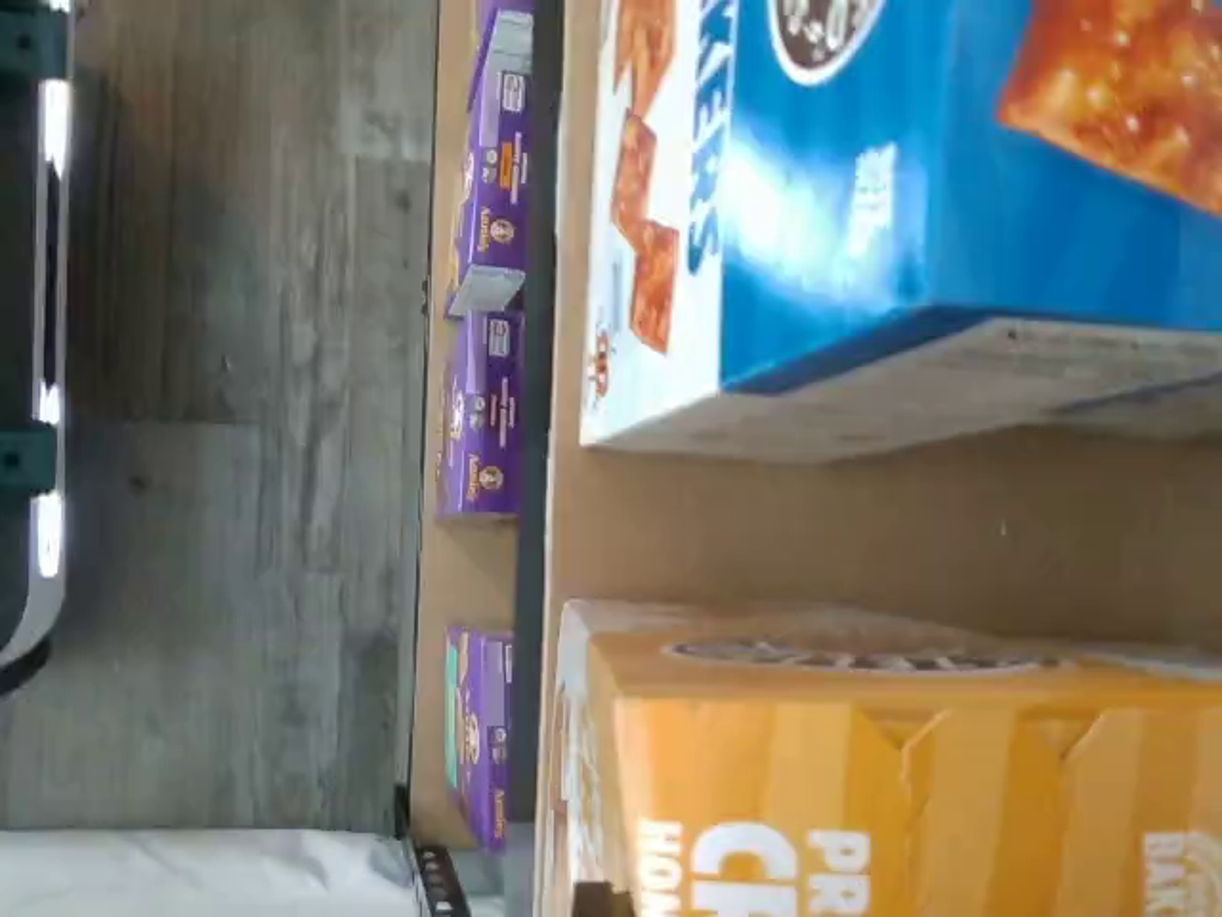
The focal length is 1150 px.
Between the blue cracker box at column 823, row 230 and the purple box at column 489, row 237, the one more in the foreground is the blue cracker box.
